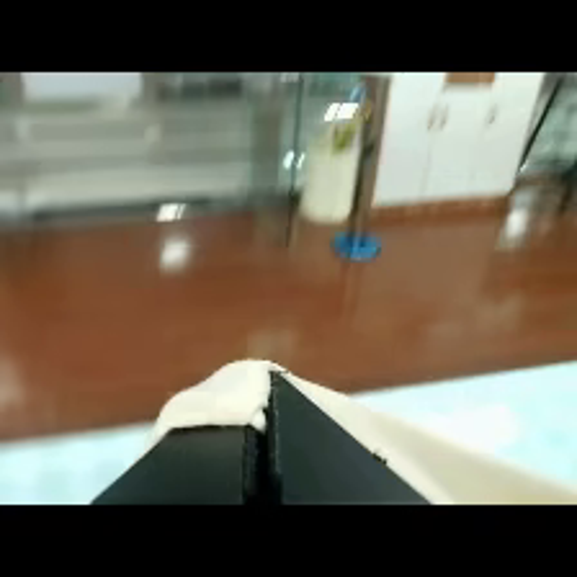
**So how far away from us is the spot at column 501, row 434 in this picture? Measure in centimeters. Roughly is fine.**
101 cm.

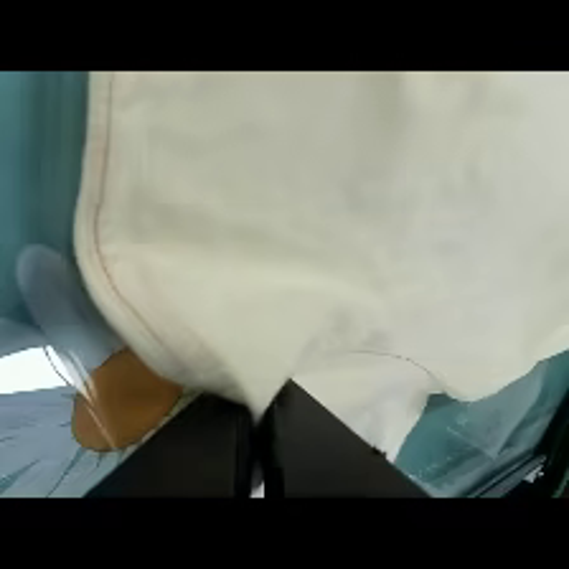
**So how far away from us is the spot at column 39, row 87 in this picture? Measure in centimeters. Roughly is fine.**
12 cm.

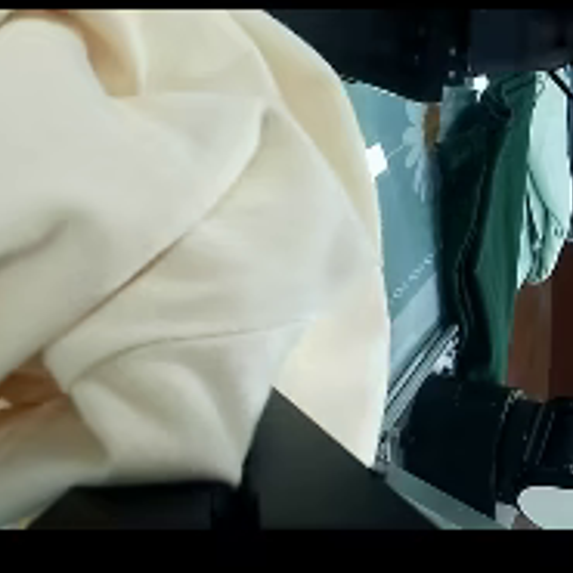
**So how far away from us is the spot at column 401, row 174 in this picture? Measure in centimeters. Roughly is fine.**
58 cm.

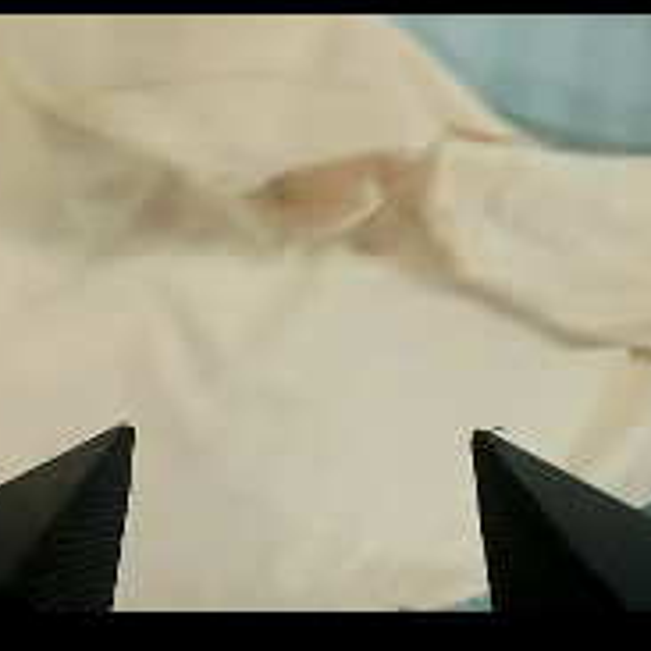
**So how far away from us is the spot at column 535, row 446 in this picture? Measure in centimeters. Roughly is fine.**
56 cm.

